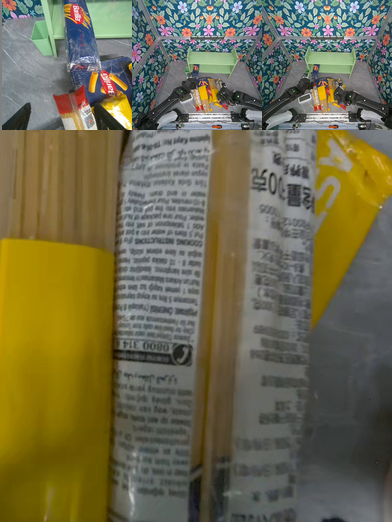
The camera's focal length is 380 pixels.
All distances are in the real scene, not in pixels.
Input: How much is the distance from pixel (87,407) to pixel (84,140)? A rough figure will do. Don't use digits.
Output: Eighty-three millimetres
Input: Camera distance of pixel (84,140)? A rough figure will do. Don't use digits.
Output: One hundred twenty-two millimetres
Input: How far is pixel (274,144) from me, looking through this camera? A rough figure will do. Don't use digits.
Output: One hundred thirty-nine millimetres
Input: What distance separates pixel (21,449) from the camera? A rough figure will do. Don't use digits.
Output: One hundred three millimetres
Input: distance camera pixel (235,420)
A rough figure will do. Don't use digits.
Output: One hundred twenty-seven millimetres
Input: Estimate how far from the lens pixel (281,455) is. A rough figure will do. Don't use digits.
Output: One hundred thirty-six millimetres
